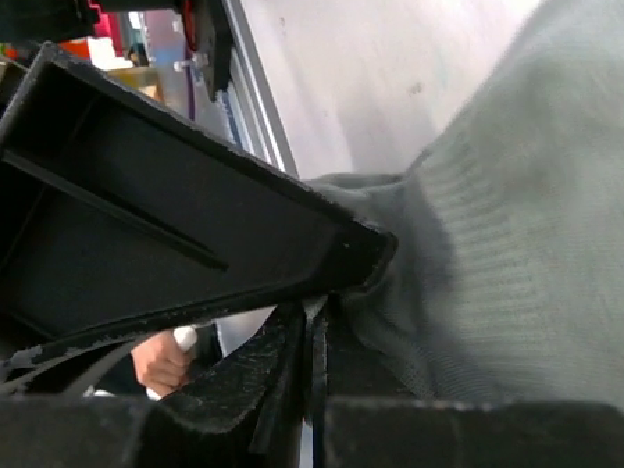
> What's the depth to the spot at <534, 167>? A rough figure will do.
Roughly 10 cm.
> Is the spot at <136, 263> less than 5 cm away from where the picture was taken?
No.
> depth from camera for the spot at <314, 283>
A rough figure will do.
Roughly 12 cm.
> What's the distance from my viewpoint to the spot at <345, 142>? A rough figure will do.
Roughly 19 cm.
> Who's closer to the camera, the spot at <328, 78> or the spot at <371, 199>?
The spot at <371, 199>.
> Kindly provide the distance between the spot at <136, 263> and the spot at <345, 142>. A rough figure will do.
Roughly 10 cm.
